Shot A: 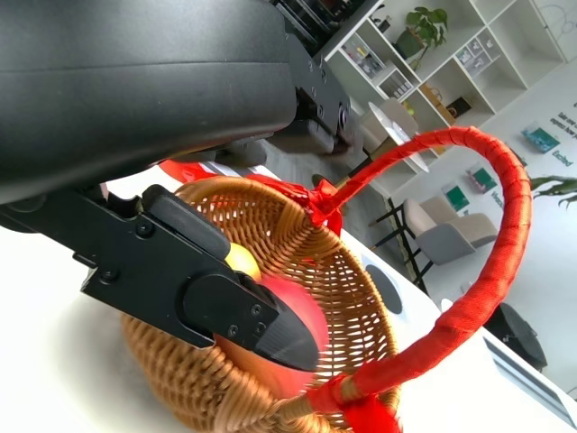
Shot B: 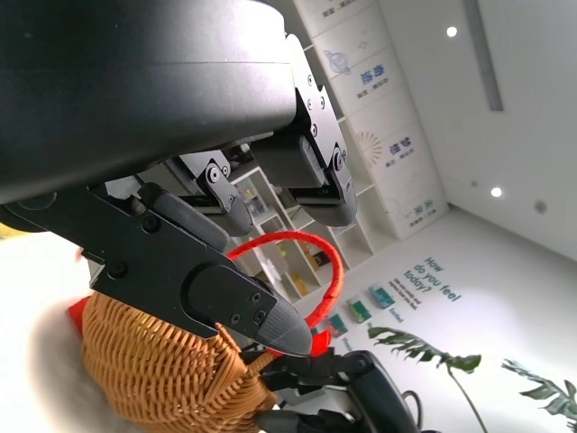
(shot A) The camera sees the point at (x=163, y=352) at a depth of 0.16 m.
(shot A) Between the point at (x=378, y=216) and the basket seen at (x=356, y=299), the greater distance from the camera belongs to the point at (x=378, y=216).
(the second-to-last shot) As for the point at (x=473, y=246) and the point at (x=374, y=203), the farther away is the point at (x=374, y=203).
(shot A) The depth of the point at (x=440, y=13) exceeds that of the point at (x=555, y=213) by 0.57 m.
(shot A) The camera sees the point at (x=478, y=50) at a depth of 3.25 m.
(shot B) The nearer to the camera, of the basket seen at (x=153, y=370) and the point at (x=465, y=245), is the basket seen at (x=153, y=370).
